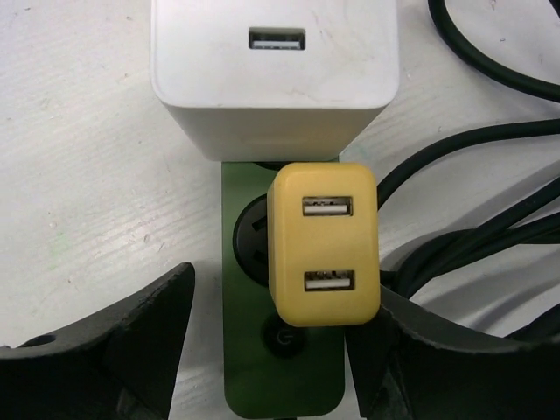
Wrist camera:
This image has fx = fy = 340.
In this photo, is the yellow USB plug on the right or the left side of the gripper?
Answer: right
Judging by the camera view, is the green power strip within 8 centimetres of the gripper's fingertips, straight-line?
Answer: Yes
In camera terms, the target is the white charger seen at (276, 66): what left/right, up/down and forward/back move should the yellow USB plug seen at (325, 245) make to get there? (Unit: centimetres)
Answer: 1.1 to the left, 3.9 up, 0.8 back
